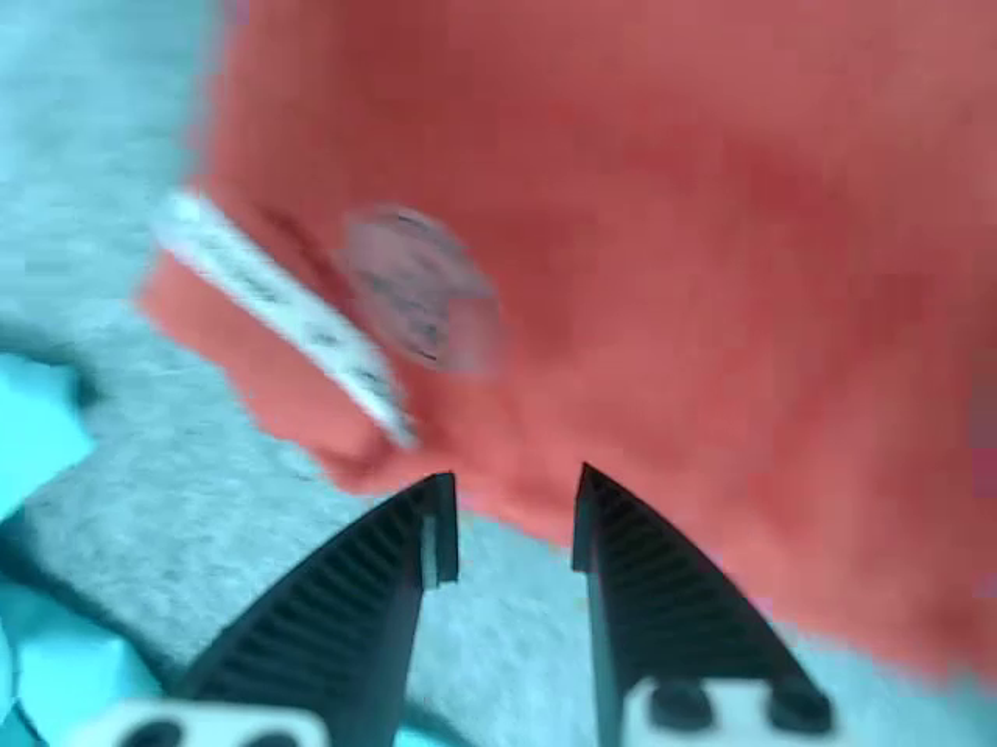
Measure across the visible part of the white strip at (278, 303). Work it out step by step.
True size: about 7.6 cm
Edges: (164, 206), (403, 410)
Apparent size = sqrt((403 - 164)^2 + (410 - 206)^2) = 314 px
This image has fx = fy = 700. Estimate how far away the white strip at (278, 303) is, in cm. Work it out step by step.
Distance = focal length * true size / apparent size = 700 * 7.6 / 314 = 16.9 cm
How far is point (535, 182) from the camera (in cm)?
15.7
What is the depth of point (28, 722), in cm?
18.9
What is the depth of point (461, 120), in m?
0.154
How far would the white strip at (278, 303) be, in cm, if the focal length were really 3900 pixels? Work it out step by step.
Distance = focal length * true size / apparent size = 3900 * 7.6 / 314 = 94.4 cm
